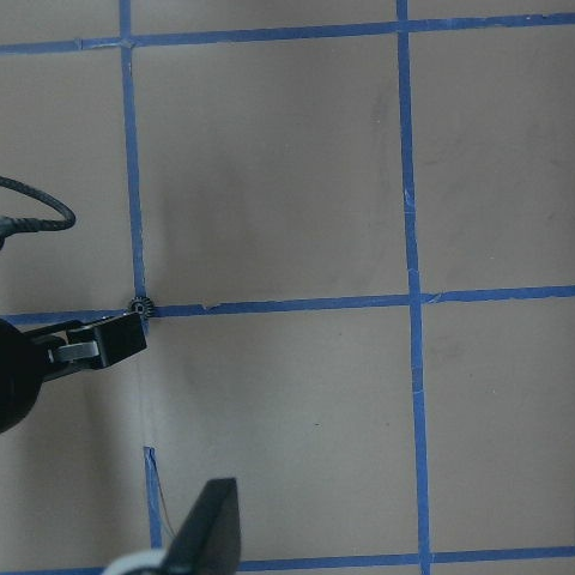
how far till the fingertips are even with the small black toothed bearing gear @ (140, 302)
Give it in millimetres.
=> 339
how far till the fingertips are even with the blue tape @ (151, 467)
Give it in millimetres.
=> 335
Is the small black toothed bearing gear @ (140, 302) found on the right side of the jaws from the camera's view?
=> nope
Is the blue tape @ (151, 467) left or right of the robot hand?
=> left
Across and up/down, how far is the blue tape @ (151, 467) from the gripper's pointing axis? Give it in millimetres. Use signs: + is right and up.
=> -207, -145
